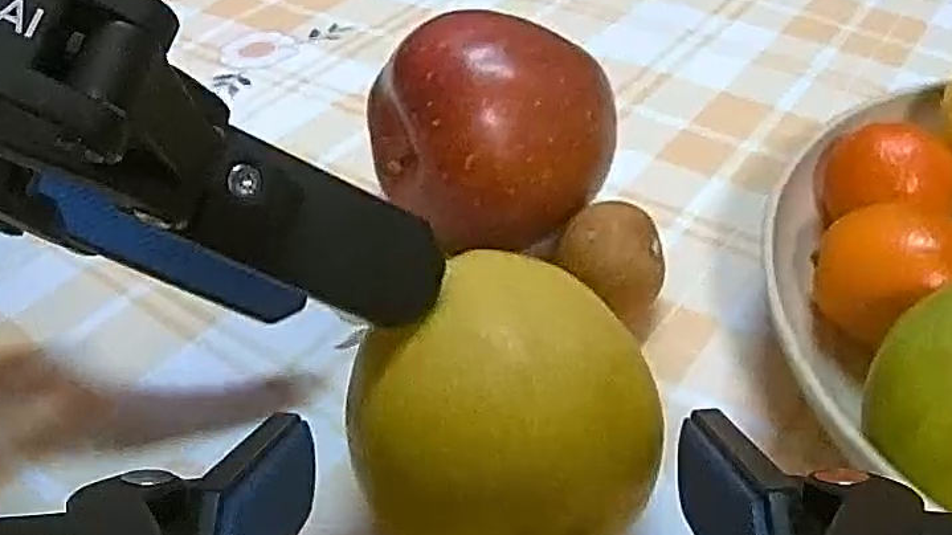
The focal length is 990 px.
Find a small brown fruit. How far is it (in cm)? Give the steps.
Pixel: (611, 250)
Edges: (576, 216), (659, 290)
Span in pixels = sqrt((659 - 576)^2 + (290 - 216)^2) = 111 px
True span ≈ 2.6 cm
Depth = focal length * true span / span in pixels = 990 * 2.6 / 111 = 23.2 cm
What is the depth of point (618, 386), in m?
0.139
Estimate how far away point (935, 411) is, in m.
0.156
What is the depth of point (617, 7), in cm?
38.1
